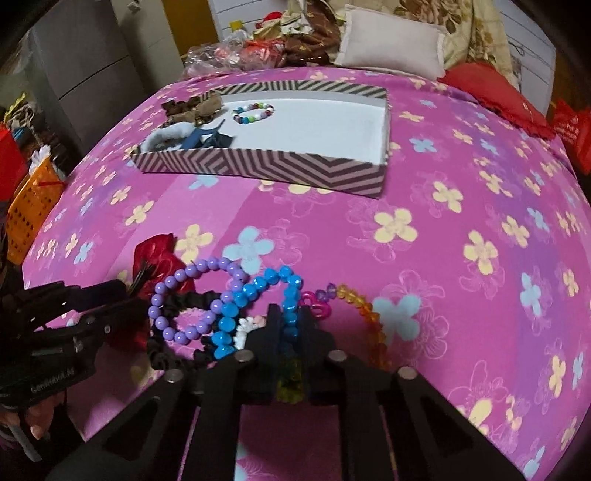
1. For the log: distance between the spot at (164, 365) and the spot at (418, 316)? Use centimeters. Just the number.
16.2
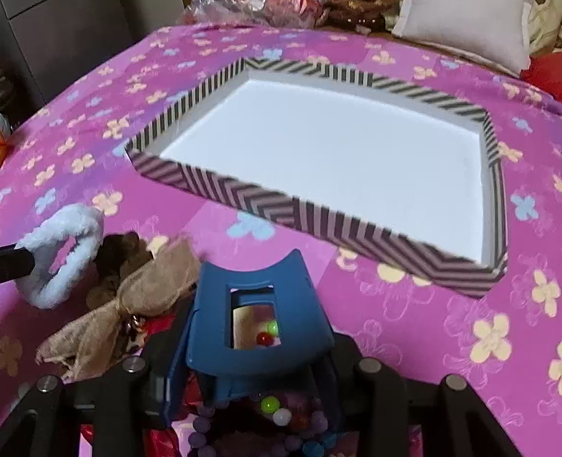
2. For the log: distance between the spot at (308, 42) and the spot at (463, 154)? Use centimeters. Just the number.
42.0
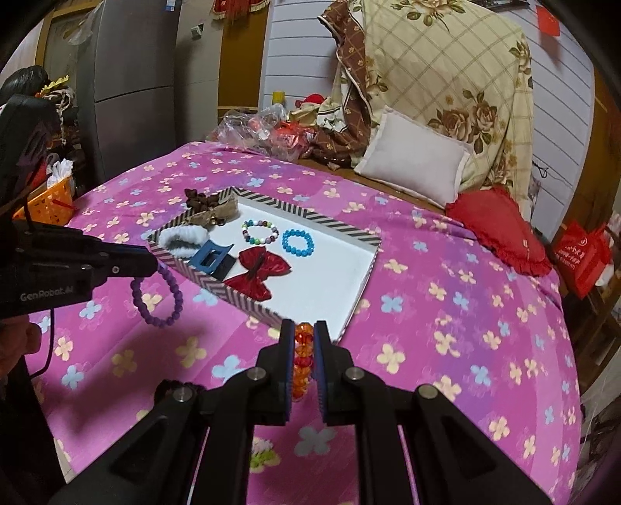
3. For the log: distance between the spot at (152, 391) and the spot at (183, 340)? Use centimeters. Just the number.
7.6
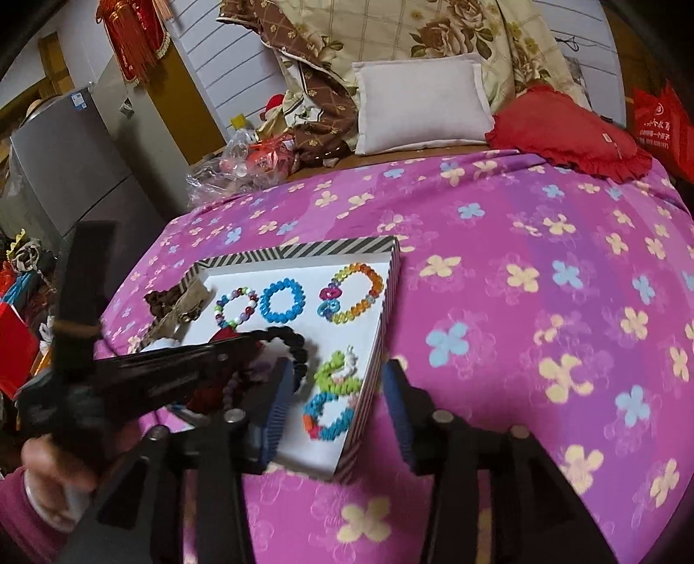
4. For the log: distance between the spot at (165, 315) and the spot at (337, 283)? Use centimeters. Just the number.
25.0
